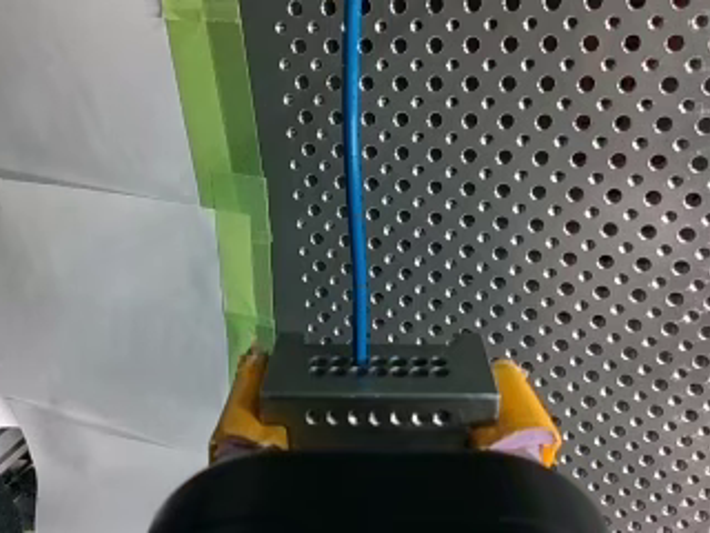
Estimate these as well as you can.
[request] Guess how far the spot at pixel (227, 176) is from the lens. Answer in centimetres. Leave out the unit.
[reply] 44.5
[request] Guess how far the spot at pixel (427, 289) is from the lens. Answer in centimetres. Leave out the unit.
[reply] 43.3
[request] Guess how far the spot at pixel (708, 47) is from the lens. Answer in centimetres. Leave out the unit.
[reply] 32.6
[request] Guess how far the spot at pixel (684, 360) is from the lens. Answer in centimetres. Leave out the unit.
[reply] 39.8
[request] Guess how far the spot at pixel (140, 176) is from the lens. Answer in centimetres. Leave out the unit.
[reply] 46.9
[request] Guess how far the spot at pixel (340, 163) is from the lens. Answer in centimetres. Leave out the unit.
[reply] 41.4
